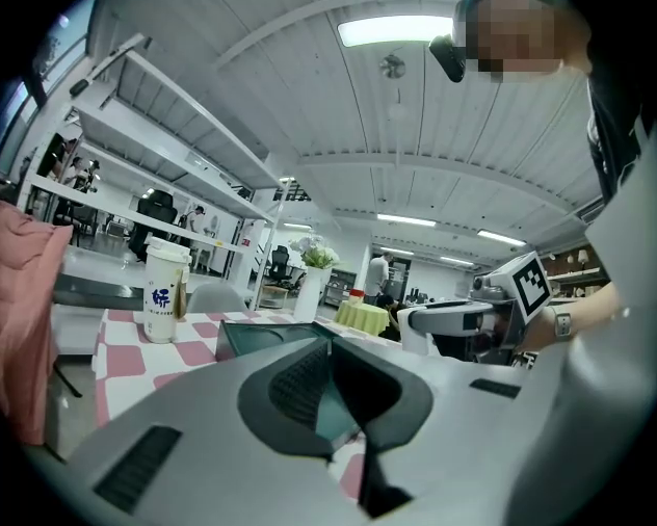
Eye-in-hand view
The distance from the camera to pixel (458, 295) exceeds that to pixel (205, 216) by 0.97m.
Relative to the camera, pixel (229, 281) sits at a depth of 1.79m.
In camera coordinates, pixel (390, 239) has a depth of 5.13m.
